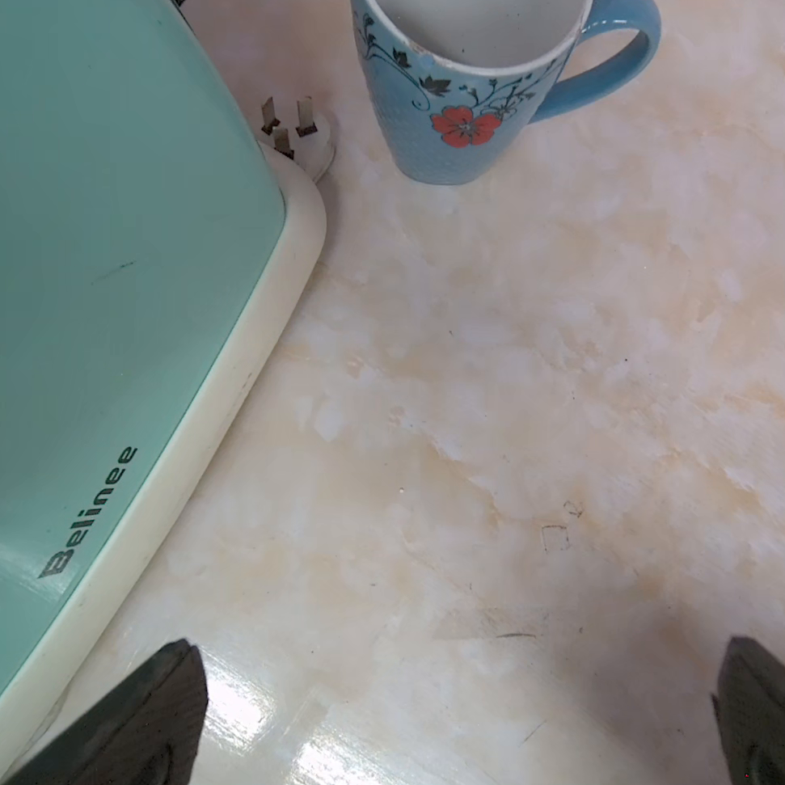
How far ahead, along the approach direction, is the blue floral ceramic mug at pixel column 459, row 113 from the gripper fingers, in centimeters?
Approx. 14.3 centimeters
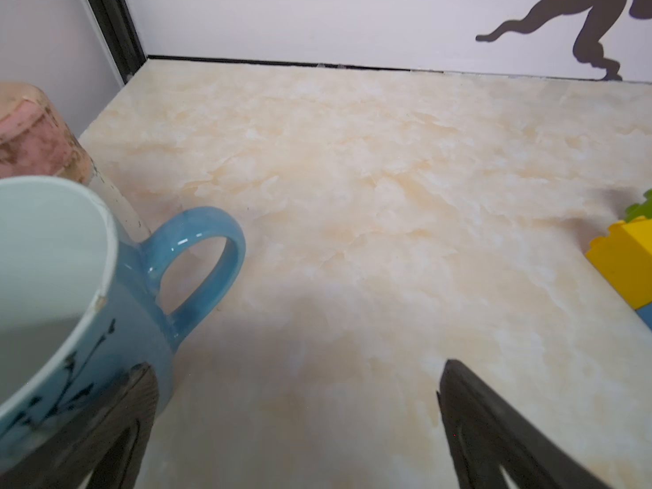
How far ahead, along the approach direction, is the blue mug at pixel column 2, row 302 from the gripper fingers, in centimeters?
Approx. 2.6 centimeters
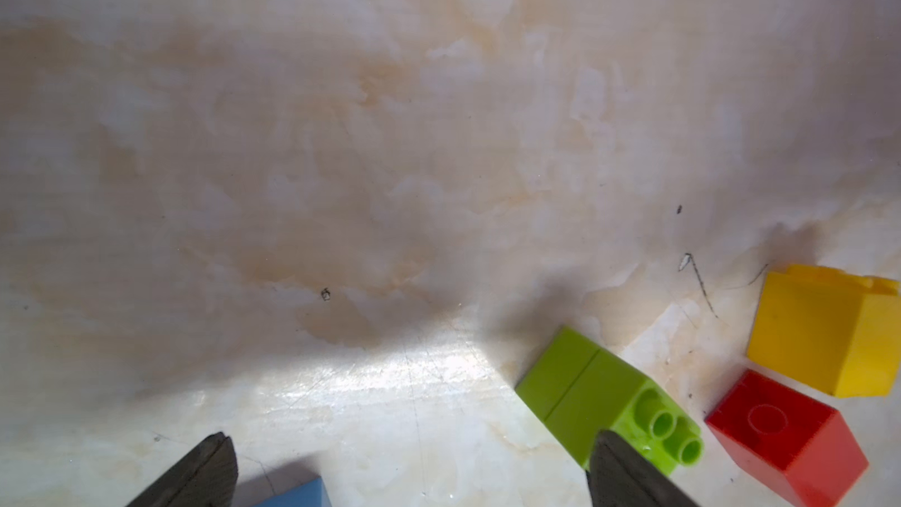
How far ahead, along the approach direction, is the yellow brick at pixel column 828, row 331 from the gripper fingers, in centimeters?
Approx. 5.3 centimeters
